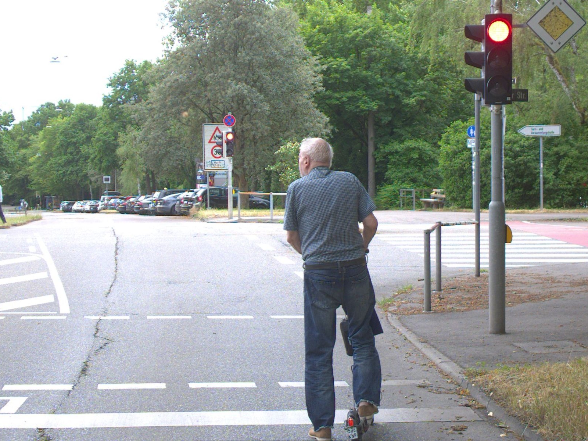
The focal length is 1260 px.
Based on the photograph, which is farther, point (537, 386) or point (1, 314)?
point (1, 314)

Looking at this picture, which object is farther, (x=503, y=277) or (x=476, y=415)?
(x=503, y=277)

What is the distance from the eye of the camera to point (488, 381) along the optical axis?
9.53 meters

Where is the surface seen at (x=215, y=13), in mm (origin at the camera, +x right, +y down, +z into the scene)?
(-3269, -8625, 52733)

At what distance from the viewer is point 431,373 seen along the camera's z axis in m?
10.4

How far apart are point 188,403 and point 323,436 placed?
5.58 ft

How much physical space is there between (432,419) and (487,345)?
3.55 meters

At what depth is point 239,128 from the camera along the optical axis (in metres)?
53.5

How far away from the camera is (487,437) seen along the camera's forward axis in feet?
26.0

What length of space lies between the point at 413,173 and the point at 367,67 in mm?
5603

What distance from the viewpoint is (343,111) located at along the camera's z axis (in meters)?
63.7

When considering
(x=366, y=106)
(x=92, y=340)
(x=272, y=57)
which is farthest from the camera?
(x=366, y=106)

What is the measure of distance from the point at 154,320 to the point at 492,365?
487cm

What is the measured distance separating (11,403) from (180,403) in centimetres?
120

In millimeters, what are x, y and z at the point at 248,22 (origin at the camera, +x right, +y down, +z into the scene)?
(-1856, -8032, 51486)

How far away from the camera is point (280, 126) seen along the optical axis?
56735 millimetres

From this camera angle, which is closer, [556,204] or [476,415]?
[476,415]

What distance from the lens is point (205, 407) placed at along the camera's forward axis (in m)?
8.84

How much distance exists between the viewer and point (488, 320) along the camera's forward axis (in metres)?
14.0

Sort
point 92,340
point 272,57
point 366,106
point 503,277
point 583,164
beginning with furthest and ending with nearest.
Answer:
point 366,106 > point 272,57 > point 583,164 > point 503,277 > point 92,340

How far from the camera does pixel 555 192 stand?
143 ft

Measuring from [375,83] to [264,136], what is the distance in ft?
27.3

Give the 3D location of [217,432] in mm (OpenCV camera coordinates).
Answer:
(-487, 1340, 8003)
